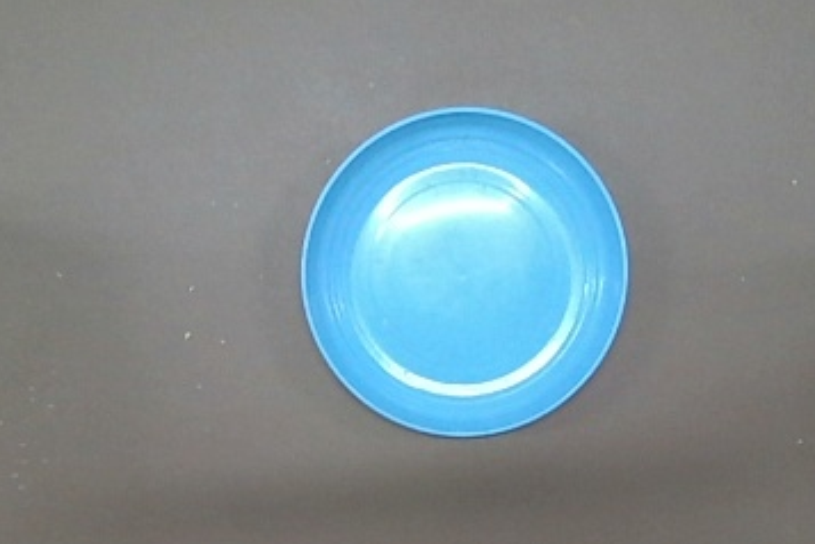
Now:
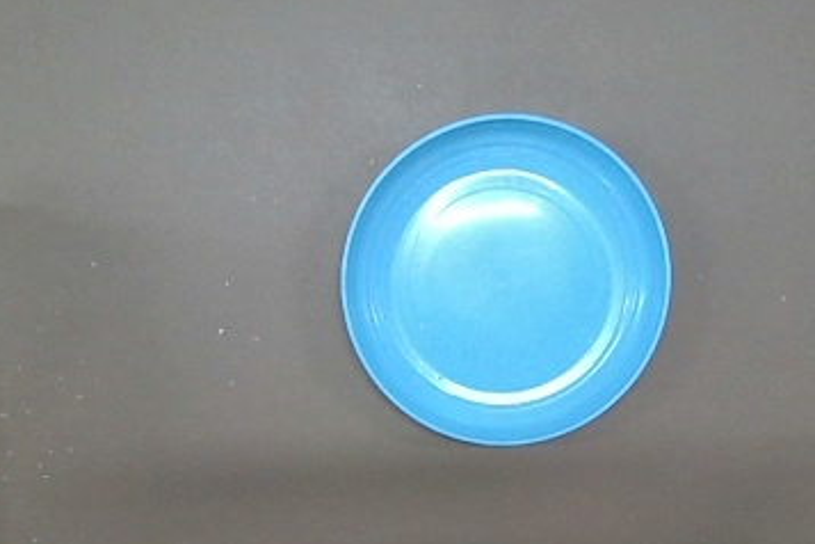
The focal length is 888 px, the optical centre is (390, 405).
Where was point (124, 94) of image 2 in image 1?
[82, 106]
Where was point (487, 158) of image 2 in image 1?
[441, 153]
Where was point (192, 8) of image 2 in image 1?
[145, 18]
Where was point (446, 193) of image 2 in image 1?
[402, 188]
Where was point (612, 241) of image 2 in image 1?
[569, 229]
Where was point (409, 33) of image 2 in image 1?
[359, 33]
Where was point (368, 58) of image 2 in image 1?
[320, 59]
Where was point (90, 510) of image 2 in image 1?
[66, 519]
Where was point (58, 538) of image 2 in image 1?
out of view
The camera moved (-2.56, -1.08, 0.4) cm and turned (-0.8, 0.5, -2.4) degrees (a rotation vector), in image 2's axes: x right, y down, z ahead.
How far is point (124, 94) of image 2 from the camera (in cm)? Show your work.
In image 1: (82, 106)
Lens distortion: small
With the camera's turn undone = (82, 106) rotated by (0.8, -0.5, 2.4) degrees = (85, 78)
Parallax in x = 85 − 124 = -39 px
Pixels from centre = 85 − 390 = -305 px
Depth = (focal length × move right − pixels from centre × move ahead) / parallax = (888 × (-2.56) − (-305) × 0.4) / (-39) = (-2273.28 − (-122)) / (-39) = -2151.28 / (-39) = 55.2 cm
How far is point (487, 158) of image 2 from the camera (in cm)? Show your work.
In image 1: (441, 153)
Lens distortion: small
With the camera's turn undone = (441, 153) rotated by (0.8, -0.5, 2.4) degrees = (444, 142)
Parallax in x = 444 − 487 = -43 px
Pixels from centre = 444 − 390 = 54 px
Depth = (focal length × move right − pixels from centre × move ahead) / parallax = (888 × (-2.56) − 54 × 0.4) / (-43) = (-2273.28 − 21.6) / (-43) = -2294.88 / (-43) = 53.4 cm
